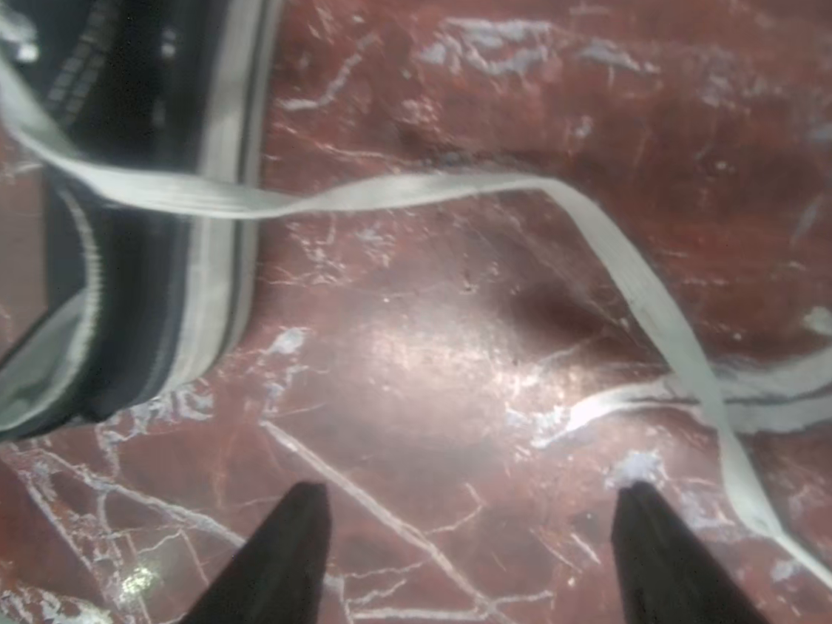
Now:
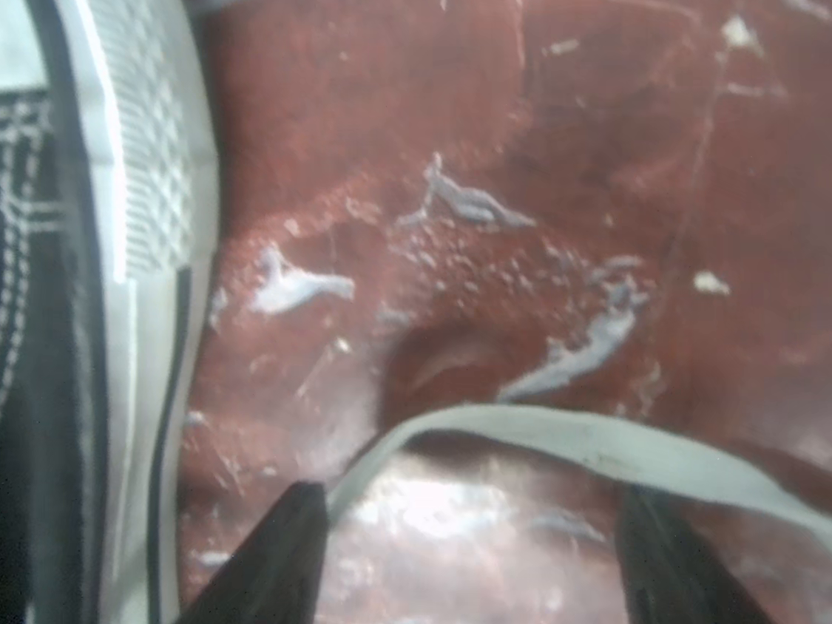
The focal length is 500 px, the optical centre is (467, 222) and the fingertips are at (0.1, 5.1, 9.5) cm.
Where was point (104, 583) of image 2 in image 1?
[213, 78]
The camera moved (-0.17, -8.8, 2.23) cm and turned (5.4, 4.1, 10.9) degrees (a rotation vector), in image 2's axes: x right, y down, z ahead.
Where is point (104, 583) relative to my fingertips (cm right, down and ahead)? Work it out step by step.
In image 1: (213, 78)
Lens distortion: small, but non-square pixels can throw off triangulation
Depth: about 10.7 cm
Right of the camera: about -7.8 cm
Down from the camera: about 7.2 cm
From the fingertips = (right, down, depth) - fingertips = (-7.8, 7.2, 10.7) - (0.1, 5.1, 9.5) = (-7.9, 2.1, 1.2) cm
If I closed now, would that point be between the fingertips? no
